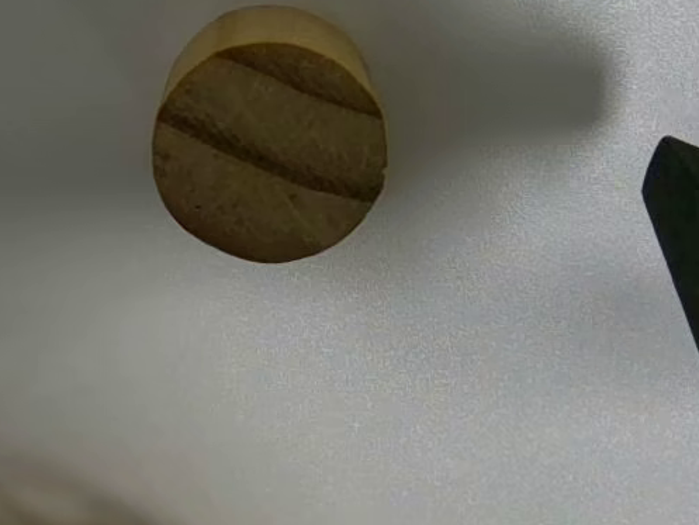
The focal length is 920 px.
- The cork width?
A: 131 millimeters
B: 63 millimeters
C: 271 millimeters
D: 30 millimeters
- D
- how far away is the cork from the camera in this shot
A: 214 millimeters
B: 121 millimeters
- B
